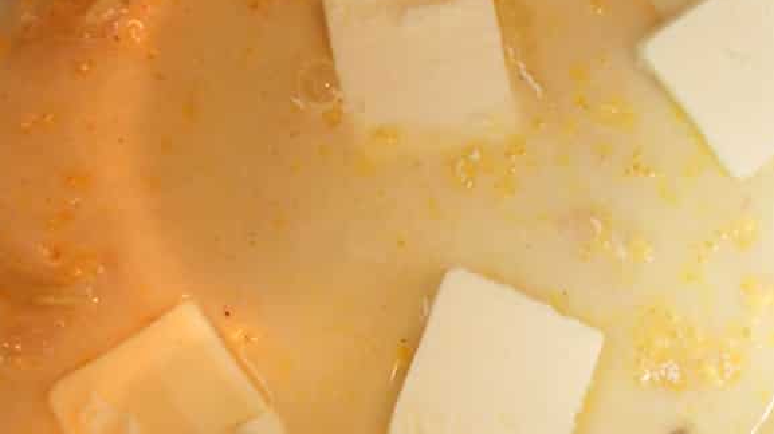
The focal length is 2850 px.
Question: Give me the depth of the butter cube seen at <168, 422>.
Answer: Roughly 48.5 centimeters.

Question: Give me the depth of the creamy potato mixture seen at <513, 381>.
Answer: Roughly 48.4 centimeters.

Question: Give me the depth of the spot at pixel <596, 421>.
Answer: Roughly 49.5 centimeters.

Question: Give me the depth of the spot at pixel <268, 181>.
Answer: Roughly 49.6 centimeters.

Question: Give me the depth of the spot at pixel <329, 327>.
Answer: Roughly 49.5 centimeters.

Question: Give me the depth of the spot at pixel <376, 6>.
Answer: Roughly 48.9 centimeters.

